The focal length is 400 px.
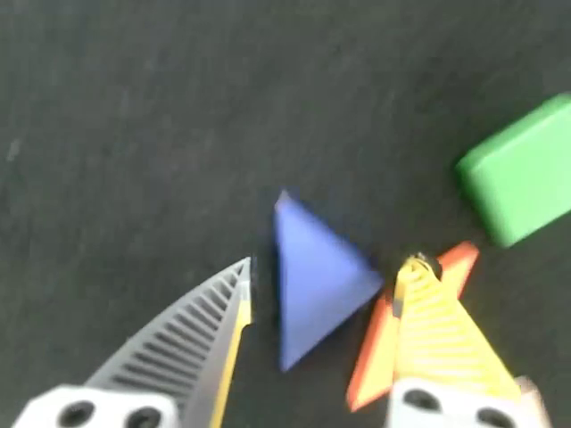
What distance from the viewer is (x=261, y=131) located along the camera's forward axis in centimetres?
12.0

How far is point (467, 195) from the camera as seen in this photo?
0.132 m

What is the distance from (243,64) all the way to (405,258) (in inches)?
3.24

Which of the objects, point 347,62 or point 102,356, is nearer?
point 347,62

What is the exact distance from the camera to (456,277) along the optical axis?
0.135 metres

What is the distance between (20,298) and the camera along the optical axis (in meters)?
0.132

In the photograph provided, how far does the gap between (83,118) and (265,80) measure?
5.2 centimetres

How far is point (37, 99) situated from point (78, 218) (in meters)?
0.036

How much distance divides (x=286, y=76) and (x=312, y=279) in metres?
0.064

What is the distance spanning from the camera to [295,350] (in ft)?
0.469

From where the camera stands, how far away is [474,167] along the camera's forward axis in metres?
0.122

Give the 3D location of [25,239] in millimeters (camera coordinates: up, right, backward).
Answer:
(-9, -77, -125)

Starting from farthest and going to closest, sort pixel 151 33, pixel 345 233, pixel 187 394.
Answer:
pixel 345 233
pixel 151 33
pixel 187 394

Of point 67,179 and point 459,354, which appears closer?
point 459,354

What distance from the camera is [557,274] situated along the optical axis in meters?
0.147

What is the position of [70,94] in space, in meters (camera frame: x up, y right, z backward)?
(0.031, -0.057, -0.112)

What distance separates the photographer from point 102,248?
12.8cm

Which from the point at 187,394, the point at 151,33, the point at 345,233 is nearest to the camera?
the point at 187,394

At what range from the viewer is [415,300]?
104 millimetres

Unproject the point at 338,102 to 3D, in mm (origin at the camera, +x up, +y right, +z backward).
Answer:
(31, 18, -119)

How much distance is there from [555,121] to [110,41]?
126mm

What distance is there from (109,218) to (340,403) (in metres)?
0.113

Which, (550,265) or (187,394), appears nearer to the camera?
(187,394)
